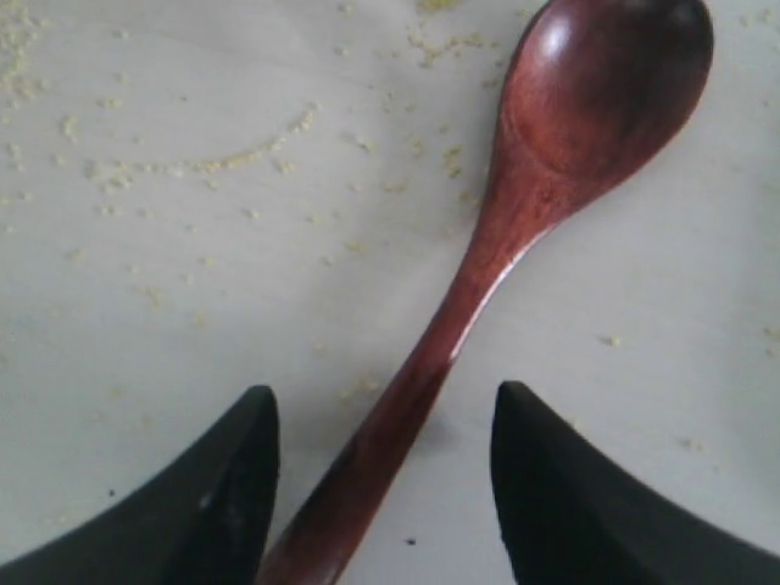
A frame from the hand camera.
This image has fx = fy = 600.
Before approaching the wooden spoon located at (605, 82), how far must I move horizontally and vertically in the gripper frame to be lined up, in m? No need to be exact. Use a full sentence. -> To line the gripper up with the wooden spoon located at (605, 82) in its own frame, it should move 0.05 meters right and 0.06 meters up.
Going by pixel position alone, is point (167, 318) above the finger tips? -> Yes.
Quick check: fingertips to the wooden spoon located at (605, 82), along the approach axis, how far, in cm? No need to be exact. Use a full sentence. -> Moving straight along its axis, the tool tip reaches the level of the wooden spoon located at (605, 82) after 4 centimeters.
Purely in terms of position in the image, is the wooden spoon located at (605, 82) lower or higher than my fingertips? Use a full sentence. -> The wooden spoon located at (605, 82) is higher in the image.
